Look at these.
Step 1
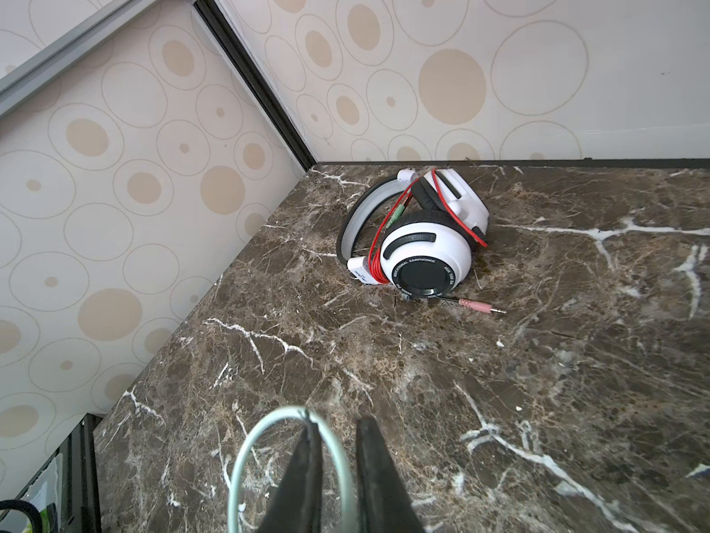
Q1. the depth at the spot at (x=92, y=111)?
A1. 50.3 centimeters.

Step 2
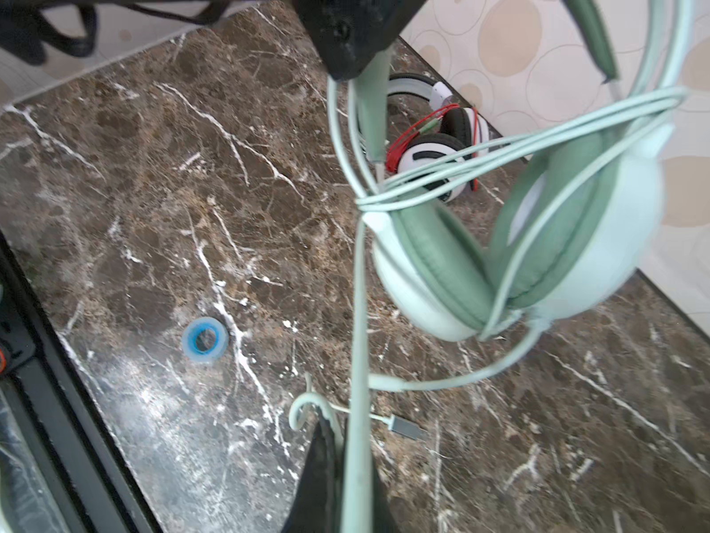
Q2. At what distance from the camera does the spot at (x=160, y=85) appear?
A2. I'd say 46.6 centimeters.

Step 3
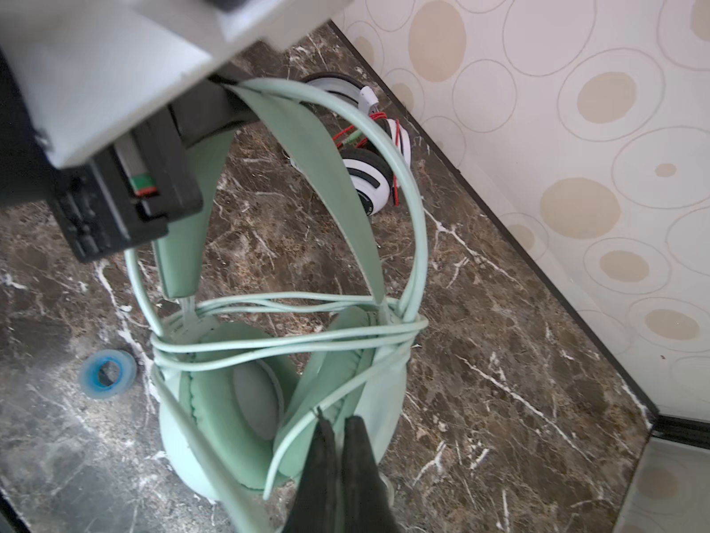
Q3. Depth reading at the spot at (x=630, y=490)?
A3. That's 53.6 centimeters.

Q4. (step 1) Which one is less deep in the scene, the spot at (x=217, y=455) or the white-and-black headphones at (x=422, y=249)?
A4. That would be the white-and-black headphones at (x=422, y=249).

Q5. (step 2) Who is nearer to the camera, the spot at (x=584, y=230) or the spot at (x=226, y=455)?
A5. It's the spot at (x=584, y=230).

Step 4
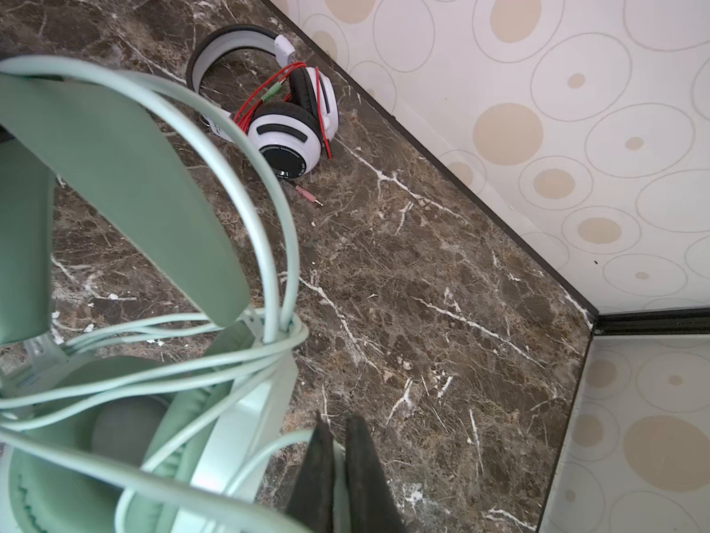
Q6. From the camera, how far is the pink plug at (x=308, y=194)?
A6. Roughly 44.9 centimeters from the viewpoint.

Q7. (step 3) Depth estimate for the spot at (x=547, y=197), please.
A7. The camera is 50.9 centimeters from the spot at (x=547, y=197).

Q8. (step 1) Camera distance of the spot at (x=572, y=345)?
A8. Roughly 27.4 centimeters.

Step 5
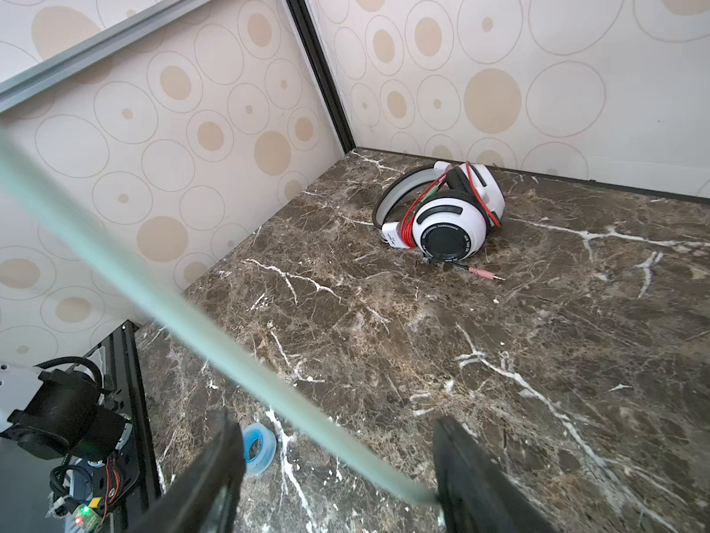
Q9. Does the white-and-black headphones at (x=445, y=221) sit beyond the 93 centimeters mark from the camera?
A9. No

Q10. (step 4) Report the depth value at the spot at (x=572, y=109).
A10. Somewhere near 41.8 centimeters.

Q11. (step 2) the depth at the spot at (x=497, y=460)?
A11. 38.1 centimeters.

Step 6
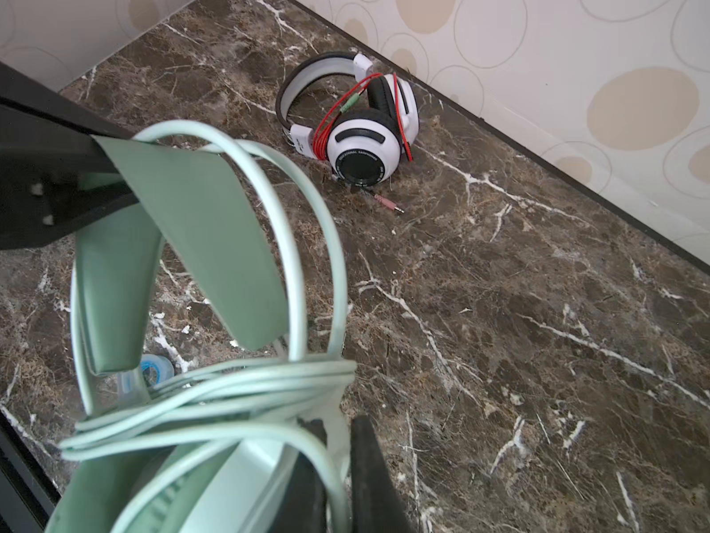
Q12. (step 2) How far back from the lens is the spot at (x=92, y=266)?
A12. About 36.6 centimeters.

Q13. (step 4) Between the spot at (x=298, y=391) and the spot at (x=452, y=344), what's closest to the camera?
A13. Going with the spot at (x=298, y=391).

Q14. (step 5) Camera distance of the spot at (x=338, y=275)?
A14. About 52.8 centimeters from the camera.

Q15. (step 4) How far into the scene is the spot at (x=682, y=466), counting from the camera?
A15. Around 45.1 centimeters.

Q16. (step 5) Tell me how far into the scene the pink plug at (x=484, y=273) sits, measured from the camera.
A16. About 41.7 centimeters from the camera.

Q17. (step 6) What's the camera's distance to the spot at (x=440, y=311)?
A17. 39.4 centimeters, roughly.

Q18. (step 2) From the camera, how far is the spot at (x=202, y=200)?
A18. Somewhere near 41.8 centimeters.

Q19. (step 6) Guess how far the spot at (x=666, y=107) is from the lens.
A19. Around 38.0 centimeters.

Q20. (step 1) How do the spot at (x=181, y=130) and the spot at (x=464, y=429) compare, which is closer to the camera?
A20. The spot at (x=464, y=429) is nearer the lens.

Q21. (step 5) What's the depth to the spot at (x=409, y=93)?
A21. I'd say 64.3 centimeters.

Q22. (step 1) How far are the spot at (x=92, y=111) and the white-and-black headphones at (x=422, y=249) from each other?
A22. Estimated: 61.8 centimeters.

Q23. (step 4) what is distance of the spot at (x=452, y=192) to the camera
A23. 55.6 centimeters or so.

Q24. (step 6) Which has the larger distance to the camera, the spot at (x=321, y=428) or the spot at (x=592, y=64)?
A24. Probably the spot at (x=592, y=64).

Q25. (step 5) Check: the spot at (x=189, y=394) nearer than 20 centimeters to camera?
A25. No

